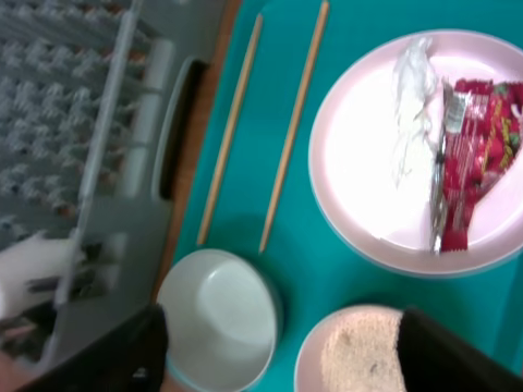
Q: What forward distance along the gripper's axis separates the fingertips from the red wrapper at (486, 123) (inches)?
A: about 7.1 in
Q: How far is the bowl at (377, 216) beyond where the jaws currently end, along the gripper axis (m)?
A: about 0.190 m
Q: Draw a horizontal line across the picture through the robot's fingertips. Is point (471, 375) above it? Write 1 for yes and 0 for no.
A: 0
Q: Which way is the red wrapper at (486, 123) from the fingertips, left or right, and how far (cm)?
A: right 14.7 cm
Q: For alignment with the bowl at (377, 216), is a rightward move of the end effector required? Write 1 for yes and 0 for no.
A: 1
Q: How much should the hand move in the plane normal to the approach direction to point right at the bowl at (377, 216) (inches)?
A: right 3.1 in; down 2.7 in
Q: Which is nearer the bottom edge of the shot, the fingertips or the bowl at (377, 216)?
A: the fingertips
